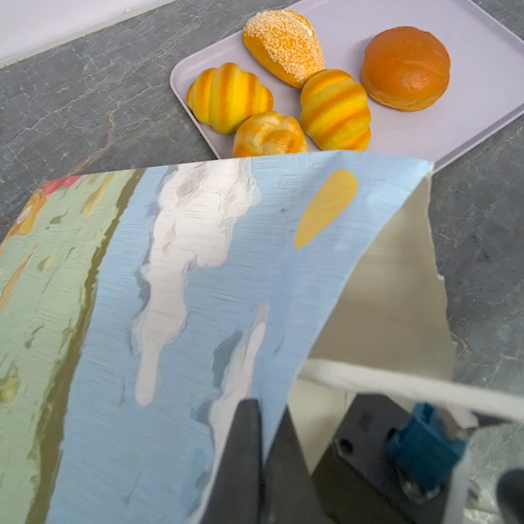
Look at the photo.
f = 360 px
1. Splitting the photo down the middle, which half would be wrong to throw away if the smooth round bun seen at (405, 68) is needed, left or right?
right
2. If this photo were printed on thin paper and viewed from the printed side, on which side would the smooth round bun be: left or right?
right
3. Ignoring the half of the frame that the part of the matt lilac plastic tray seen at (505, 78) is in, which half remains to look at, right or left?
left
